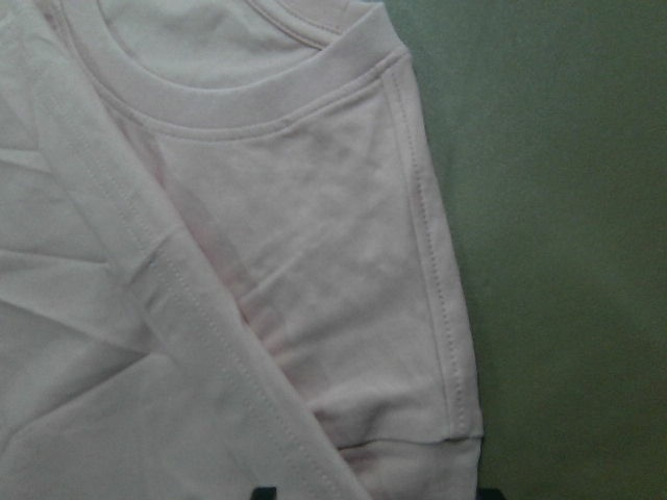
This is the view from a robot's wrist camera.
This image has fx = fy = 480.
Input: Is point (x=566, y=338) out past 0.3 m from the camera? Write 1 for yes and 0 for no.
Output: 0
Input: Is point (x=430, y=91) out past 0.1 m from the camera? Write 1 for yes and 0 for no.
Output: 1
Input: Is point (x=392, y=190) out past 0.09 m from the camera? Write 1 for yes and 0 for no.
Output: 1
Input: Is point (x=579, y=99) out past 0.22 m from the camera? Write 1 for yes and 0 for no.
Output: 0
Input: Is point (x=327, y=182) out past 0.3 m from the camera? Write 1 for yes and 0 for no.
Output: 0
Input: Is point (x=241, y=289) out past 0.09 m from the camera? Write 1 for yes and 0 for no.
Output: 1
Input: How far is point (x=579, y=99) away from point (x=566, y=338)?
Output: 0.081 m
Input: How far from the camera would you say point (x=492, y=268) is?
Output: 0.162 m
